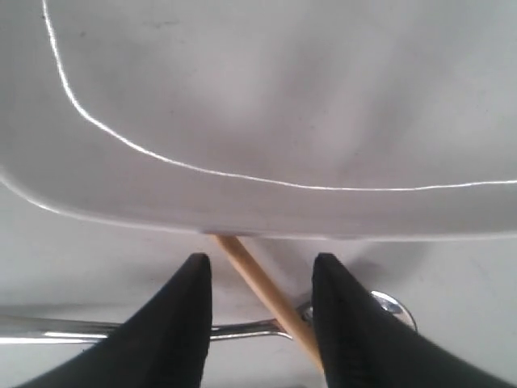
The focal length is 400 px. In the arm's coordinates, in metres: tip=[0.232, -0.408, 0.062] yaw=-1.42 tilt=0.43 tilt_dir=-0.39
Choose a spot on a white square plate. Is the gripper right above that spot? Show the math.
White square plate: at (283, 97)
Where the gripper would land: (245, 264)
Gap right in the image ≈ 0.014 m
Gap up in the image ≈ 0.062 m
Image right, in the arm's axes = (cos(yaw), sin(yaw)) = (cos(-1.42), sin(-1.42)) = (0.150, -0.989)
Image up, in the arm's axes = (-sin(yaw), cos(yaw)) = (0.989, 0.150)
Move = gap right * image right + gap up * image up = 0.014 * (0.150, -0.989) + 0.062 * (0.989, 0.150) = (0.063, -0.005) m
New position = tip + move = (0.232, -0.408) + (0.063, -0.005) = (0.295, -0.413) m
Length of the move = sqrt(0.063^2 + (-0.005)^2) = 0.063 m
Lined up (within 0.02 m)? 0.063 >= 0.02, so no
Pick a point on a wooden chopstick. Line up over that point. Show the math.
Wooden chopstick: at (271, 297)
Where the gripper would land: (245, 264)
Gap right in the image ≈ 0.009 m
Gap up in the image ≈ -0.013 m
Image right, in the arm's axes = (cos(yaw), sin(yaw)) = (cos(-1.42), sin(-1.42)) = (0.150, -0.989)
Image up, in the arm's axes = (-sin(yaw), cos(yaw)) = (0.989, 0.150)
Move = gap right * image right + gap up * image up = 0.009 * (0.150, -0.989) + (-0.013) * (0.989, 0.150) = (-0.012, -0.011) m
New position = tip + move = (0.232, -0.408) + (-0.012, -0.011) = (0.220, -0.419) m
Length of the move = sqrt((-0.012)^2 + (-0.011)^2) = 0.016 m
Lined up already (within 0.02 m)? 0.016 < 0.02, so yes
